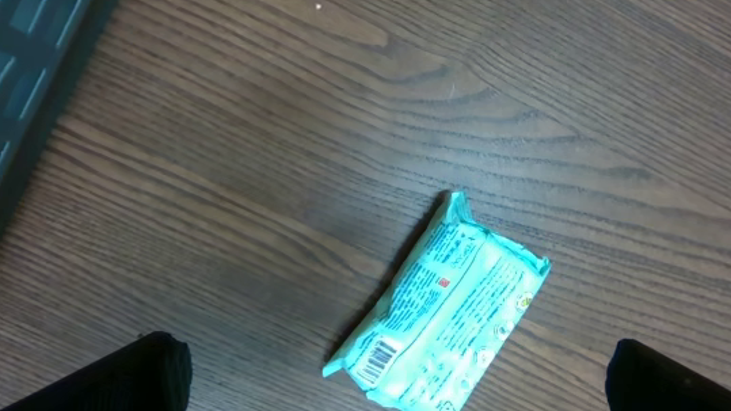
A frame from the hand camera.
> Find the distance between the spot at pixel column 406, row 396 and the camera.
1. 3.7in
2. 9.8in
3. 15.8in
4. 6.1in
2
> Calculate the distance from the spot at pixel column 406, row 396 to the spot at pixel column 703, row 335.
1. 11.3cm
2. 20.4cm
2
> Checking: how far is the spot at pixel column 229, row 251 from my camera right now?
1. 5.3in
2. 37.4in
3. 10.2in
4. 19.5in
3
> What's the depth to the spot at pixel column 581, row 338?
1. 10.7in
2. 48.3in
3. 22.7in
1
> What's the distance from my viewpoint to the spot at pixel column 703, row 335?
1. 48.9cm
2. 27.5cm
2
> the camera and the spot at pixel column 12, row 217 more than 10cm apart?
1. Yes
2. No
1
